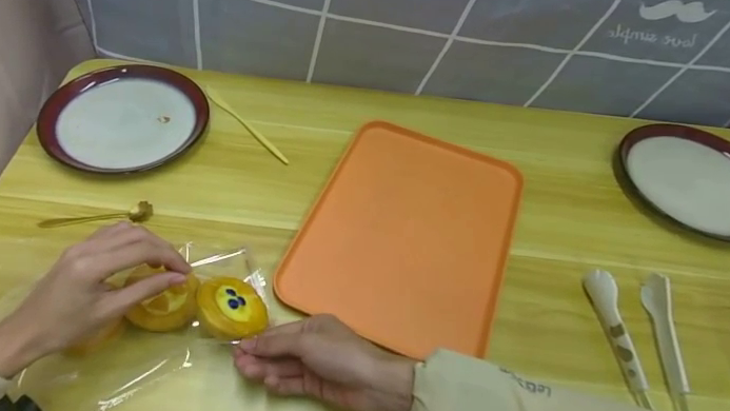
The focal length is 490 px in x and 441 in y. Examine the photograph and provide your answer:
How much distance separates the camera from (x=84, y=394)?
42.1 cm

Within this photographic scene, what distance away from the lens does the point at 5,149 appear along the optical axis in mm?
541

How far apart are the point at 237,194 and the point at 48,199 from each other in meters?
0.212

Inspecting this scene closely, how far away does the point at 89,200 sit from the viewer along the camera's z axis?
528 mm

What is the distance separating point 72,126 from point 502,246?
1.738ft

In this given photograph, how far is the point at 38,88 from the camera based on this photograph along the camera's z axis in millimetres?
638

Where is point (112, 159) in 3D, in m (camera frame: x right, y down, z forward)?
(-0.302, -0.060, 0.556)

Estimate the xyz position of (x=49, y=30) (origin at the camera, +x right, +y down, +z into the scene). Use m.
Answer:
(-0.484, -0.297, 0.681)

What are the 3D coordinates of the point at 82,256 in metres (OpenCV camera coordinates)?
(-0.200, 0.041, 0.334)

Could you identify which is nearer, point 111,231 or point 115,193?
point 111,231

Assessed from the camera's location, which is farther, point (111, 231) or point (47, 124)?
point (47, 124)

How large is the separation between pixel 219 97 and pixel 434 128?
29.7 centimetres

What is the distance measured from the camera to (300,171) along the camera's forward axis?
588 mm

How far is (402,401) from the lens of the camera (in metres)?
0.373

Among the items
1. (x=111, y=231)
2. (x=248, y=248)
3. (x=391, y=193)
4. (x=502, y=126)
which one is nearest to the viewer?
(x=111, y=231)

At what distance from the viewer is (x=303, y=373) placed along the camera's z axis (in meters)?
0.426

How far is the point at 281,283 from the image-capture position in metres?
0.503

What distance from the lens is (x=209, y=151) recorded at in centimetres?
58.7

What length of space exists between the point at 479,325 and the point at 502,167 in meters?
0.229

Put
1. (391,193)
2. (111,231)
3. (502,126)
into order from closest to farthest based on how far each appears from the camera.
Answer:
1. (111,231)
2. (391,193)
3. (502,126)

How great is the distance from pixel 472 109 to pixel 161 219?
1.486ft

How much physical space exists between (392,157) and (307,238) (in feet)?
0.542
